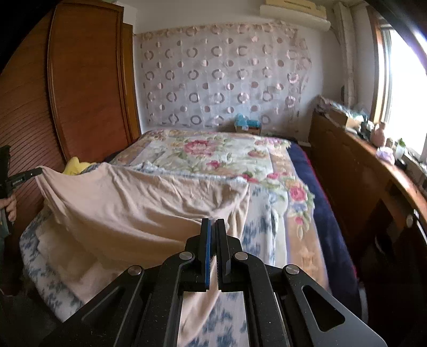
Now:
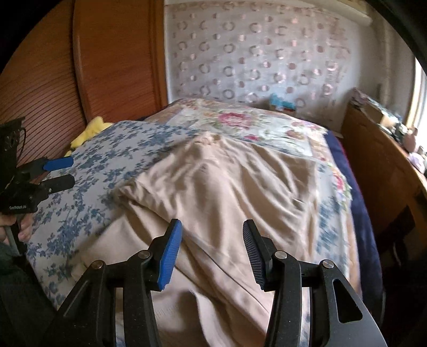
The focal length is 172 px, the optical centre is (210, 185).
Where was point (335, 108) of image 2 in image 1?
[300, 119]
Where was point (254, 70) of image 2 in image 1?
[218, 94]
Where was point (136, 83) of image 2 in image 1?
[107, 121]
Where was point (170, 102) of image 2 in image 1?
[141, 133]
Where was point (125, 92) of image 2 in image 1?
[99, 130]
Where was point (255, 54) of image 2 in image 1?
[218, 78]
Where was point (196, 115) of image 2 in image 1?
[163, 147]
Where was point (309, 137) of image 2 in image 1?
[272, 153]
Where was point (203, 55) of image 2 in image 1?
[170, 84]
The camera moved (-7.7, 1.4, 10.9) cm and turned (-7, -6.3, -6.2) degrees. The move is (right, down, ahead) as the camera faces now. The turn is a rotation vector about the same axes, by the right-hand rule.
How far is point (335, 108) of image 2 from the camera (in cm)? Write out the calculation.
Same point in image 1: (300, 119)
Lens distortion: too large to triangulate
Estimated depth ≈ 152.4 cm
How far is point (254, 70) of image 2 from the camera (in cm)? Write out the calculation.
Same point in image 1: (218, 94)
Lens distortion: too large to triangulate
Estimated depth ≈ 161.3 cm
